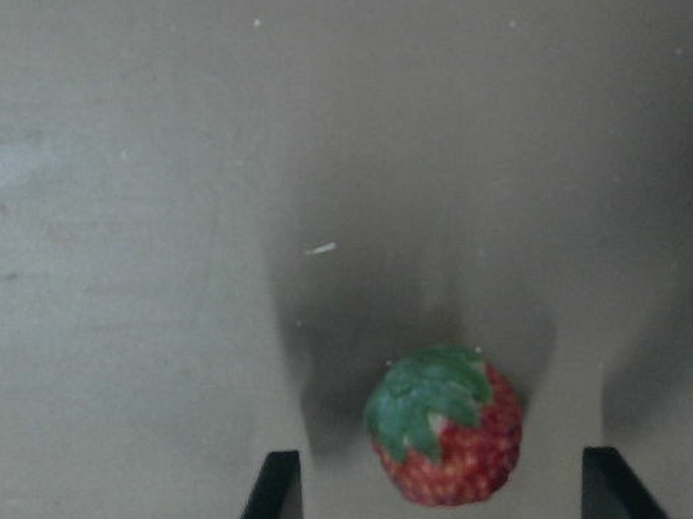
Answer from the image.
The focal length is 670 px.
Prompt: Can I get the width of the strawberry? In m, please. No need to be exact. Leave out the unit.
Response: 0.03

